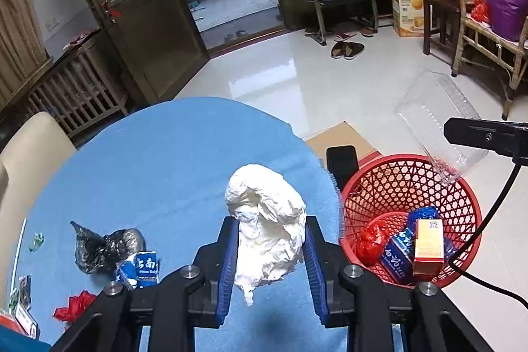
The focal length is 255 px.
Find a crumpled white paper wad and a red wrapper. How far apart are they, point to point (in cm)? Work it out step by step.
Crumpled white paper wad: at (265, 219), depth ≈ 11.6 cm
Red wrapper: at (372, 241), depth ≈ 38.4 cm
Gap in the image plane ≈ 20.7 cm
Depth gap = 38.4 − 11.6 = 26.8 cm
Straight-line distance = √(gap in the image plane² + depth gap²) = √(20.7² + 26.8²) = 33.9 cm
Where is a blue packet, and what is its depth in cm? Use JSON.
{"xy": [140, 270], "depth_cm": 29.9}
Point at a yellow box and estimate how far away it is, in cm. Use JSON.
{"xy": [429, 245], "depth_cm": 30.3}
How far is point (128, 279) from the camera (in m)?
0.29
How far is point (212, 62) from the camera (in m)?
2.39
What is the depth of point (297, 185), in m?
0.36
